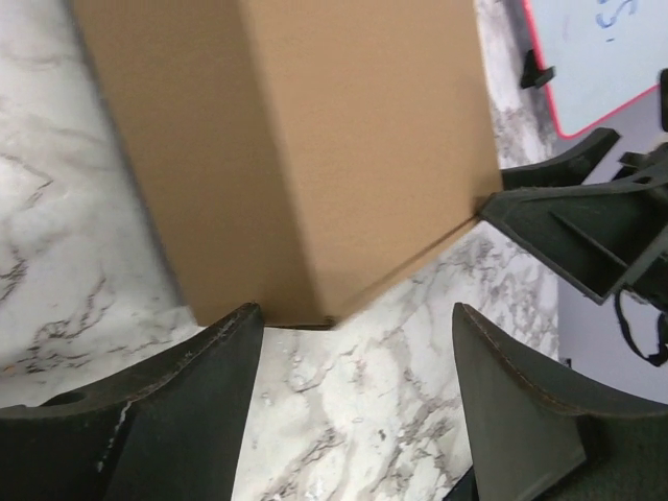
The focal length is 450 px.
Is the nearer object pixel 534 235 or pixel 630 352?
pixel 534 235

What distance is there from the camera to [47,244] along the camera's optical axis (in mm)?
150

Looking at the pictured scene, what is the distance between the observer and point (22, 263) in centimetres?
14.5

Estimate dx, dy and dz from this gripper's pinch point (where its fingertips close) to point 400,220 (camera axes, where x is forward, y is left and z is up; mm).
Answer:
(31, -19, 32)

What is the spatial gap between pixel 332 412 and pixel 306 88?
18.5 centimetres

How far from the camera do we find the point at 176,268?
17.1cm

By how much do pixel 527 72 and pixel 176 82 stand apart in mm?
514

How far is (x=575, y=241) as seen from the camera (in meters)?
0.23

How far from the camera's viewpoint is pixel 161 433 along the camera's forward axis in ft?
0.27

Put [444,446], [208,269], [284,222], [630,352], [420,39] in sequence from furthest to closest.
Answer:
[630,352]
[444,446]
[420,39]
[208,269]
[284,222]

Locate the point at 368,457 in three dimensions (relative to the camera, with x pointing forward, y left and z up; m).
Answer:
(0.287, -0.023, -0.133)

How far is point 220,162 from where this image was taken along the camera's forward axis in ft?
0.47

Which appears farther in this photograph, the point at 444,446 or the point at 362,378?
the point at 444,446

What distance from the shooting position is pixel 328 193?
147 millimetres

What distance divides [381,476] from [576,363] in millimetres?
568

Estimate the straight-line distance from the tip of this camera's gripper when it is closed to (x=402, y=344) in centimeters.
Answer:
18.2

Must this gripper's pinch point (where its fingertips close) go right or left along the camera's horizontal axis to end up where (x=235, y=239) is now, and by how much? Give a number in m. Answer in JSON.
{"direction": "left", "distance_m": 0.039}

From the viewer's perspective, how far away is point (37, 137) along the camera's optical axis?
0.15 meters

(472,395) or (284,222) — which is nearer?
(472,395)

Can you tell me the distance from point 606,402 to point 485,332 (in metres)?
0.05

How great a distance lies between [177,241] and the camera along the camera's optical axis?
0.17 metres

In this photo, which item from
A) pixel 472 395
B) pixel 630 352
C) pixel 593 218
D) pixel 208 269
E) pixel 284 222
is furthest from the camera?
pixel 630 352

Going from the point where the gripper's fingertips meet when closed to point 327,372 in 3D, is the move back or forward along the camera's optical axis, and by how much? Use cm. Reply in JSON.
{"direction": "forward", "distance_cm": 10.6}

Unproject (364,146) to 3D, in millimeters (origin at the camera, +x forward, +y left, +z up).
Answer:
(163, -11, 37)

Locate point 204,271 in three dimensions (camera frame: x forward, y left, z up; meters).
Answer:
(0.165, 0.046, -0.008)

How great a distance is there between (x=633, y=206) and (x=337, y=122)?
0.557 feet

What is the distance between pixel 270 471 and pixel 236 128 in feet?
0.55
